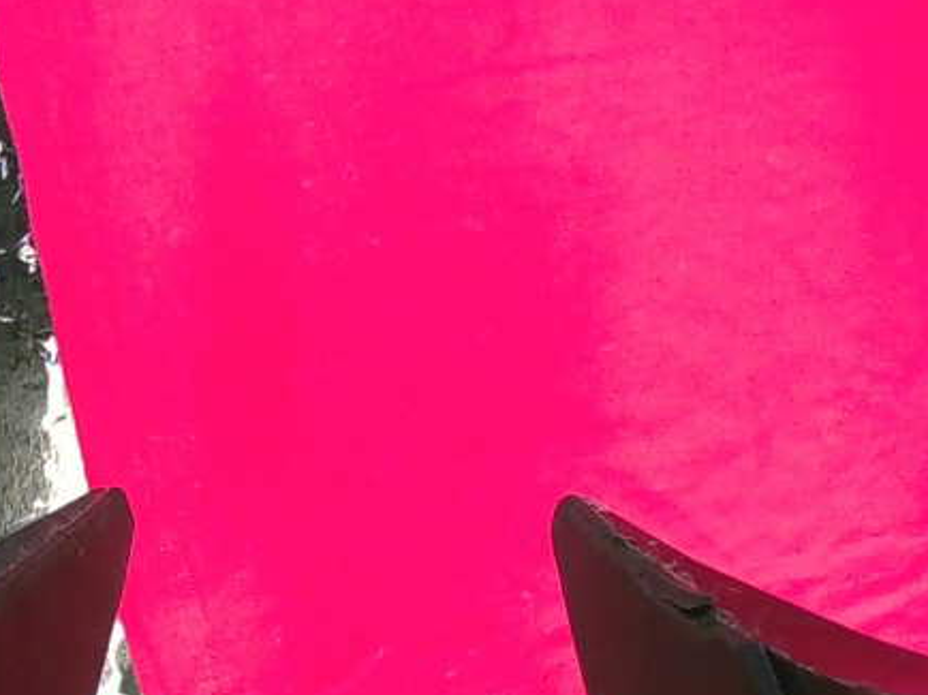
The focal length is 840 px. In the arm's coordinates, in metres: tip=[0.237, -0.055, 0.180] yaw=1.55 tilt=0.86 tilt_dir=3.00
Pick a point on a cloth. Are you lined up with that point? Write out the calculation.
Cloth: at (520, 274)
Spot straight below the gripper: (281, 454)
Gap right in the picture ≈ 0.093 m
Gap up in the picture ≈ 0.072 m
Picture right, in the arm's axes = (cos(yaw), sin(yaw)) = (cos(1.55), sin(1.55)) = (0.021, 1.000)
Picture up, in the arm's axes = (-sin(yaw), cos(yaw)) = (-1.000, 0.021)
Move = gap right * picture right + gap up * picture up = 0.093 * (0.021, 1.000) + 0.072 * (-1.000, 0.021) = (-0.070, 0.095) m
Target = tip + move = (0.237, -0.055) + (-0.070, 0.095) = (0.167, 0.040) m
Distance to move = sqrt((-0.070)^2 + 0.095^2) = 0.118 m
Lined up (within 0.02 m)? 0.118 >= 0.02, so no
